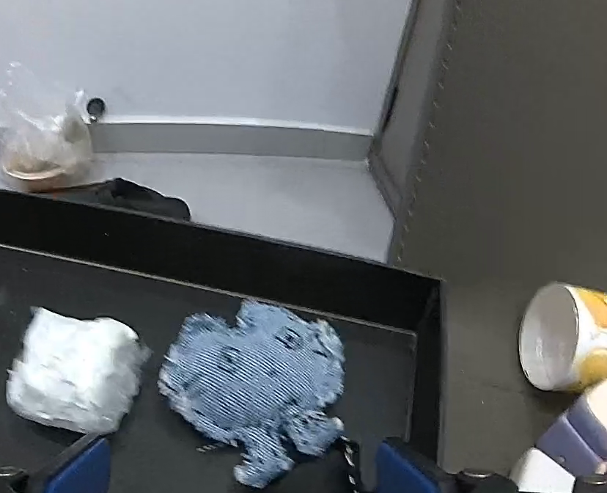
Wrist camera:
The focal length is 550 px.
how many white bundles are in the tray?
just one
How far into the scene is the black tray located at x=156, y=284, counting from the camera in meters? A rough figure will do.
0.23m
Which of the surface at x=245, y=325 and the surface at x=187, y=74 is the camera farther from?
the surface at x=187, y=74
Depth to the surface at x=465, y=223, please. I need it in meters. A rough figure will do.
0.29m
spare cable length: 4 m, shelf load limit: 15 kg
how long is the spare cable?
The spare cable is 4 m long.
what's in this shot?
A black tray holding a frayed denim item and a white bundle, with a patterned cup lying on its side to the right and a clear plastic bag in the back left.
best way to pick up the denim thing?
Pinch a fold of the fabric near the middle and lift it slowly, since it's soft and frayed.
